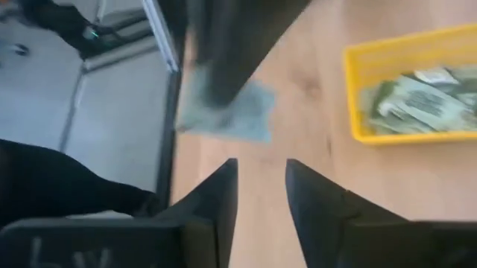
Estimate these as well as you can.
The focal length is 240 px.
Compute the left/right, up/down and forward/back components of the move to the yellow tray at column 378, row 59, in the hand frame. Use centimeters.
right: 15 centimeters, up: 4 centimeters, forward: 19 centimeters
